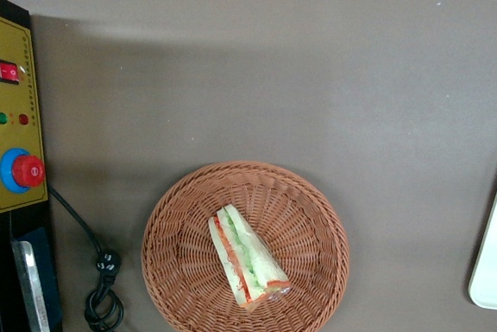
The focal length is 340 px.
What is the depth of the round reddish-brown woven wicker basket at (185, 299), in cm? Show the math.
True span ≈ 29.2 cm
Opposite edges: (141, 258), (349, 258)
Span in pixels = 349 - 141 = 208 px
Depth = focal length × true span / span in pixels = 340 × 29.2 / 208 = 47.7 cm
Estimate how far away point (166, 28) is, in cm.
45.7
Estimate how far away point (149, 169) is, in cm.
49.9
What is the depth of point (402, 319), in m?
0.551
